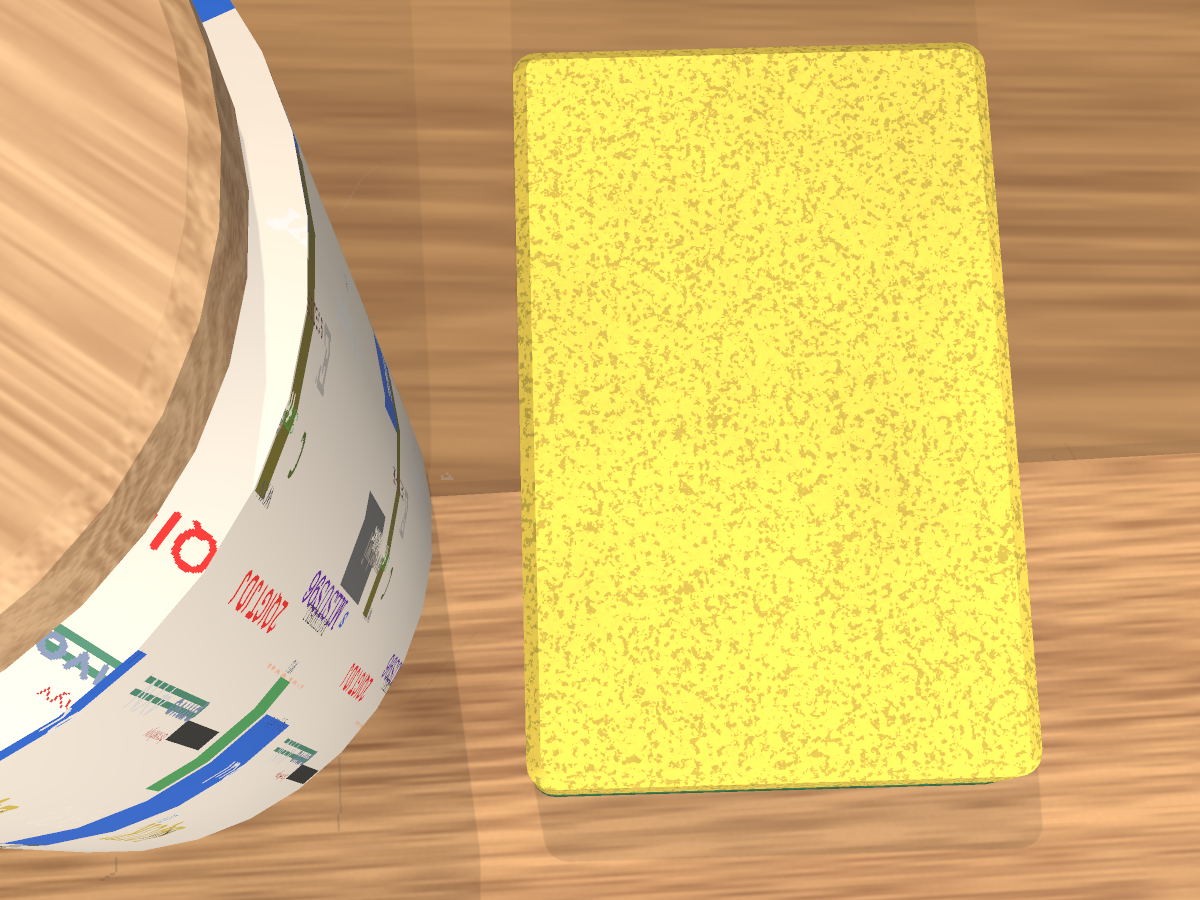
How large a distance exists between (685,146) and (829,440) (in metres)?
0.05

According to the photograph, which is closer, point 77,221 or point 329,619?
point 77,221

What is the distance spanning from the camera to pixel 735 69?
0.26m

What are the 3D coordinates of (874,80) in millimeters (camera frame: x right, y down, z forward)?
(40, -53, 262)

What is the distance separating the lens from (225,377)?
143mm

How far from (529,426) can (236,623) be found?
0.09 meters

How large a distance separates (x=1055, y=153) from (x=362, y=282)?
0.11m

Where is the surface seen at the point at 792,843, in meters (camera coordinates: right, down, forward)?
(0.028, 0.057, 0.261)

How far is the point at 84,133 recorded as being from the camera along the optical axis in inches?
5.15

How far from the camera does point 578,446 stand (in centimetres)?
24.9

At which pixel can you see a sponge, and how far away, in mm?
(766,424), 250 mm

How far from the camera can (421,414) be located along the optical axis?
0.907ft

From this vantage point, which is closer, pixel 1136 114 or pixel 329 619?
pixel 329 619

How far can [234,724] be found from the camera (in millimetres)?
191

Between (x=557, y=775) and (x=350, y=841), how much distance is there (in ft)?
0.13

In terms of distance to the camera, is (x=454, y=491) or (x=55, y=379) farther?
(x=454, y=491)

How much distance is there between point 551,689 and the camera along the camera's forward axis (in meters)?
0.24

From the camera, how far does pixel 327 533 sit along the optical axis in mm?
179
